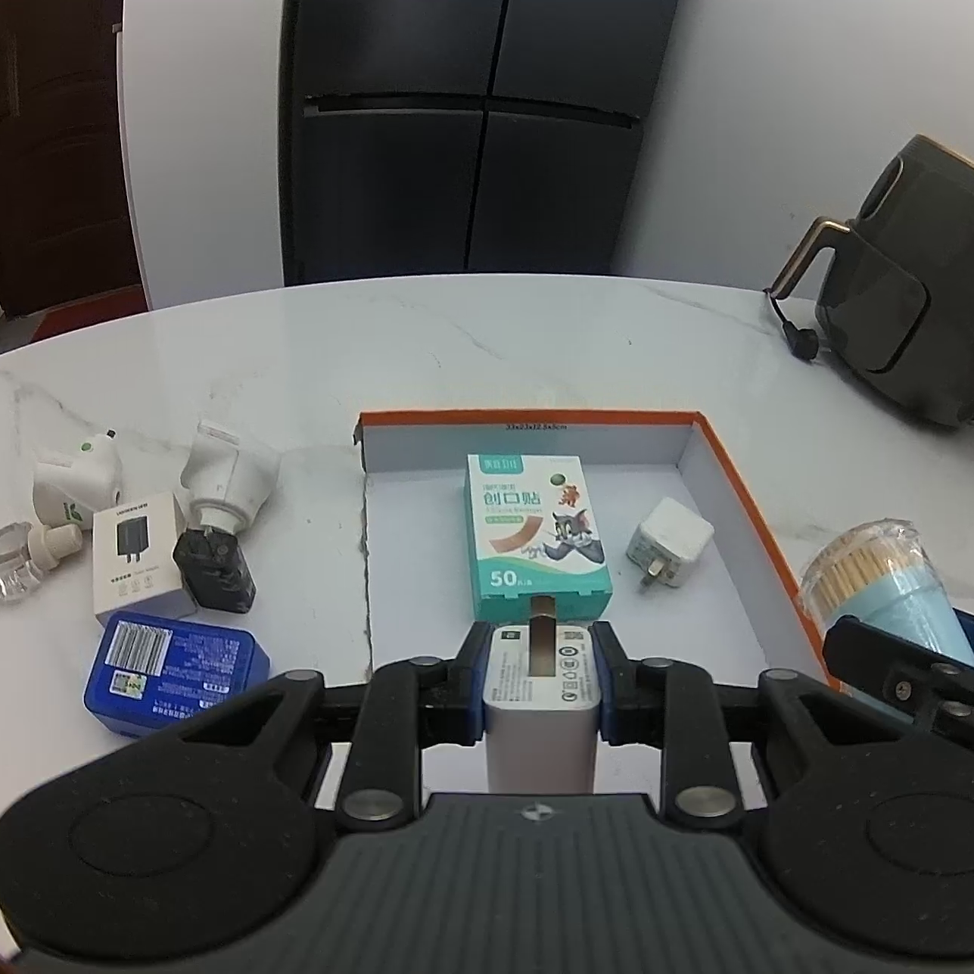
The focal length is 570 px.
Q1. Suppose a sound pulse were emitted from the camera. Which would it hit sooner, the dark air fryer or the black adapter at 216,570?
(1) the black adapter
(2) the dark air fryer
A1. 1

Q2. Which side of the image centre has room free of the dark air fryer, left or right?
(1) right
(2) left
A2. 2

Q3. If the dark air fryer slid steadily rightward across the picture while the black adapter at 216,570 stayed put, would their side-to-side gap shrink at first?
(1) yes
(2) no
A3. 2

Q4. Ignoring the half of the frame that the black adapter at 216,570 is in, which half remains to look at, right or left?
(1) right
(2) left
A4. 1

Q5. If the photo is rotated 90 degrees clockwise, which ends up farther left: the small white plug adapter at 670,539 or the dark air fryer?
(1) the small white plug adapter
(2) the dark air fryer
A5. 1

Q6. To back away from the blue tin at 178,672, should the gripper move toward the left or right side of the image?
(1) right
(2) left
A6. 1

